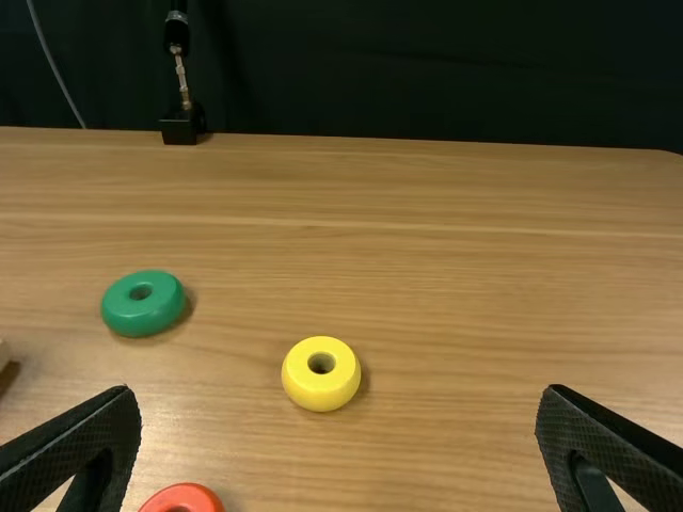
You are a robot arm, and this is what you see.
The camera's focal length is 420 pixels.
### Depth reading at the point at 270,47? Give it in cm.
roughly 63.1cm

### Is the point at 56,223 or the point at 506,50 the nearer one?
the point at 56,223

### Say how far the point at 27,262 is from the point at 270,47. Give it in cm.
roughly 45.9cm

